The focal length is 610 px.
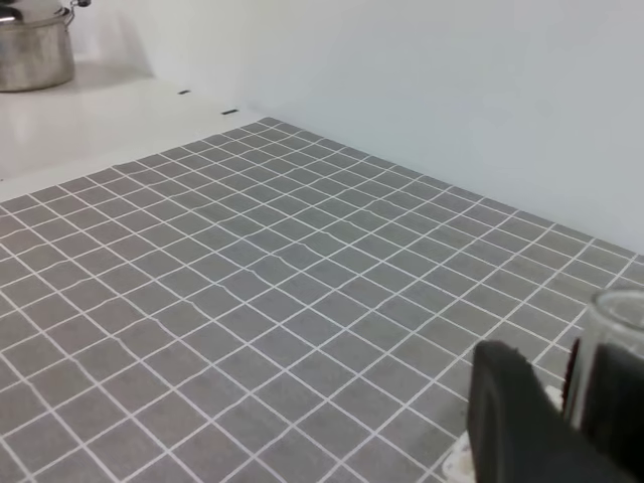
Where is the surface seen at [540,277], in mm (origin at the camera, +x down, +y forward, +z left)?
(19, 637, -238)

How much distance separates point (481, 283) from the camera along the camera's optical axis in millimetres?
624

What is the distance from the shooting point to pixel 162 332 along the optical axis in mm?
542

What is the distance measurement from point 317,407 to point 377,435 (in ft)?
0.17

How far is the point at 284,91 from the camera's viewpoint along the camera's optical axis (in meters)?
0.99

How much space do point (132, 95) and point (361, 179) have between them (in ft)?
1.79

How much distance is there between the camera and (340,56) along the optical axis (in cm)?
87.9

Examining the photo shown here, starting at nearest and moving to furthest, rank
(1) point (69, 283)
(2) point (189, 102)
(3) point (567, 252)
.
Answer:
1. (1) point (69, 283)
2. (3) point (567, 252)
3. (2) point (189, 102)

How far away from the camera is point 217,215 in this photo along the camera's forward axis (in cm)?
73.1

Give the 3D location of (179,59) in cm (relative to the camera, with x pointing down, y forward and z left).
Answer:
(-37.5, 116.2, 24.7)

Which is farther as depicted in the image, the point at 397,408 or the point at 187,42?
the point at 187,42

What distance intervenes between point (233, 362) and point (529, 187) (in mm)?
443

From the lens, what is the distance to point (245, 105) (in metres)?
1.07

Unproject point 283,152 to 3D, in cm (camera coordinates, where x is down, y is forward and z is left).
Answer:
(-15.7, 90.7, 4.1)

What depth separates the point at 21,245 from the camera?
0.66 metres

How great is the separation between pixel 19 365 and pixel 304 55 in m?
0.62

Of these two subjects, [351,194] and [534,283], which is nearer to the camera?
[534,283]

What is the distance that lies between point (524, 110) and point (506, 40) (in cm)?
8.1

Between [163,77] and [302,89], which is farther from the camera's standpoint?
[163,77]

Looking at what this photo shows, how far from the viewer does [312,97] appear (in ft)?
3.12

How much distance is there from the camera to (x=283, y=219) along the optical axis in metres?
0.73

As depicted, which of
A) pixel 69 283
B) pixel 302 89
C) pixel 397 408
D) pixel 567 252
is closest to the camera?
pixel 397 408

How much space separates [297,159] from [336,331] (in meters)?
0.40
